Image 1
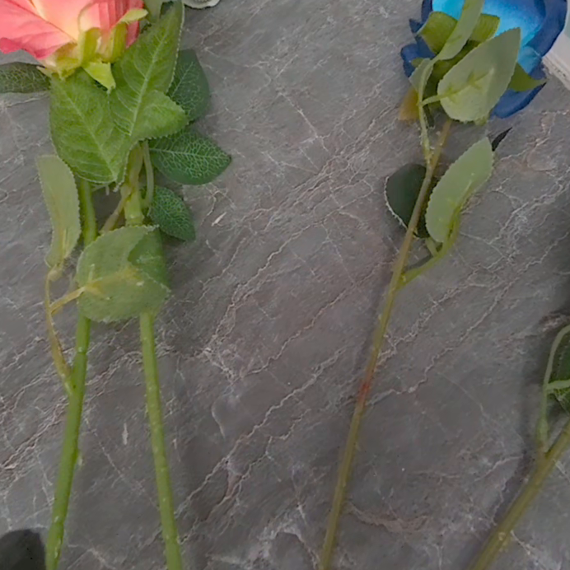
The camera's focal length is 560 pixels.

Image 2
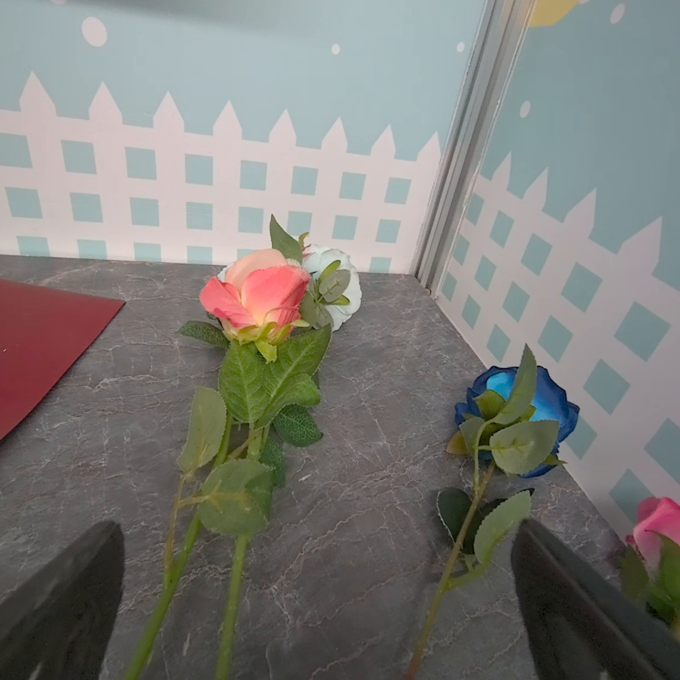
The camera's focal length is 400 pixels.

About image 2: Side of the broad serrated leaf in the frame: left.
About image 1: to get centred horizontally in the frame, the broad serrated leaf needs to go right.
